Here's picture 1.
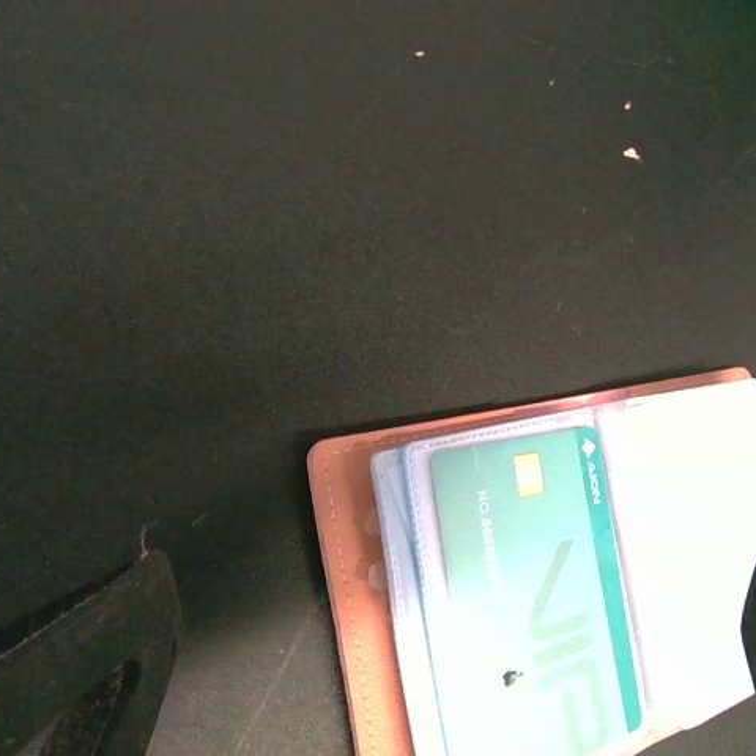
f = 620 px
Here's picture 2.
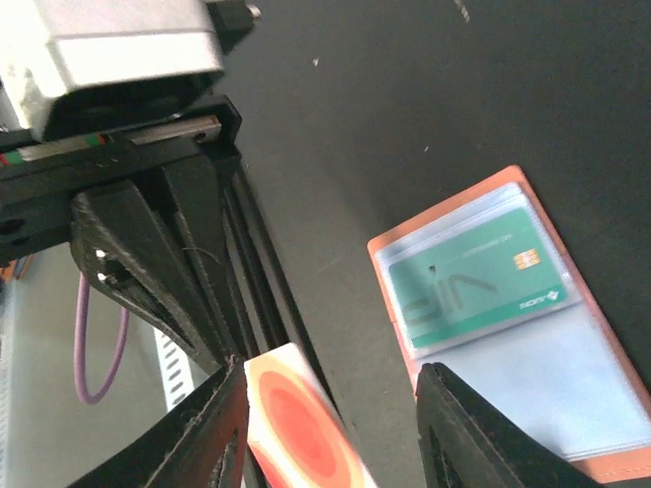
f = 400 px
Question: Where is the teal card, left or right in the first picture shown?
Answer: Right

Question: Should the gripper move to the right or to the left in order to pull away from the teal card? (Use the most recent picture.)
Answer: Left

